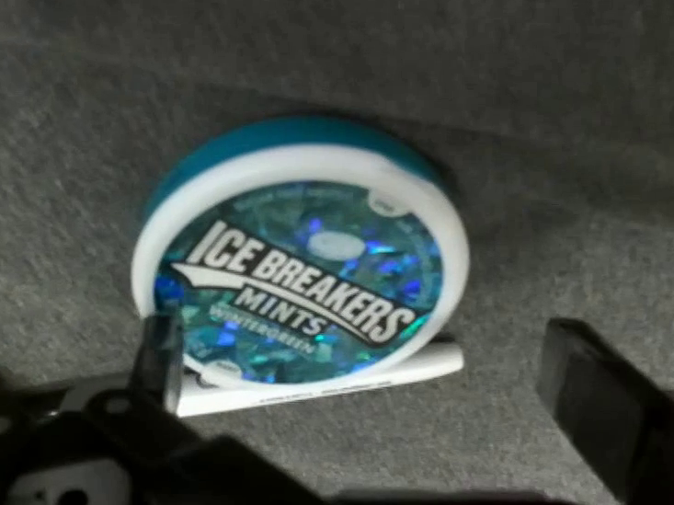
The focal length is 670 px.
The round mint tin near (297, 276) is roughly 7.6 cm across.
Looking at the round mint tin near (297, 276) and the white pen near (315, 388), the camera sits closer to the round mint tin.
